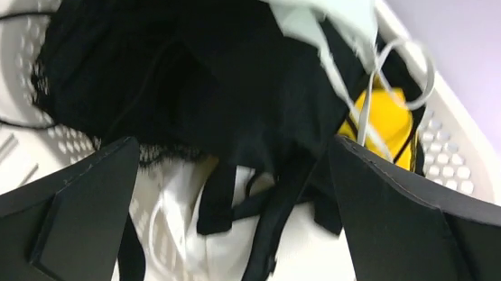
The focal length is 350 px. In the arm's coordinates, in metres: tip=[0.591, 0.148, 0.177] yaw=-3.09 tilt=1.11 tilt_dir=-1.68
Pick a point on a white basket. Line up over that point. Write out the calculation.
White basket: pixel (463, 163)
Where the gripper would land: (197, 155)
Gap right in the image ≈ 0.213 m
Gap up in the image ≈ -0.003 m
Image right, in the arm's axes = (cos(yaw), sin(yaw)) = (cos(-3.09), sin(-3.09)) = (-0.999, -0.052)
Image up, in the arm's axes = (-sin(yaw), cos(yaw)) = (0.052, -0.999)
Move = gap right × image right + gap up × image up = 0.213 × (-0.999, -0.052) + (-0.003) × (0.052, -0.999) = (-0.213, -0.008) m
Target = tip + move = (0.591, 0.148) + (-0.213, -0.008) = (0.378, 0.140) m
Distance to move = √((-0.213)² + (-0.008)²) = 0.213 m
Already lined up (within 0.02 m)? 0.213 ≥ 0.02, so no
